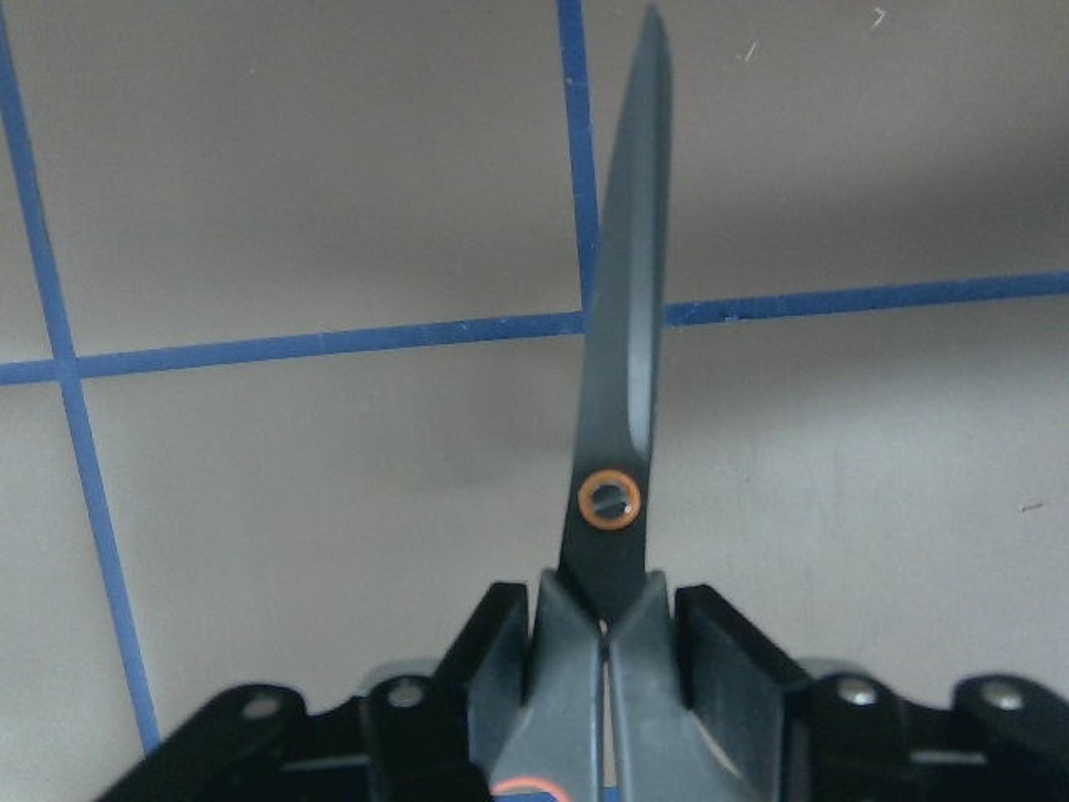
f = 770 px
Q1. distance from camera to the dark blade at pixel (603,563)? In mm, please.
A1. ~138 millimetres

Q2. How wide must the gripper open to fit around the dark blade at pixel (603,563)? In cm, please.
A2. ~1.3 centimetres

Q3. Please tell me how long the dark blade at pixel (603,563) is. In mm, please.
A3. ~107 millimetres

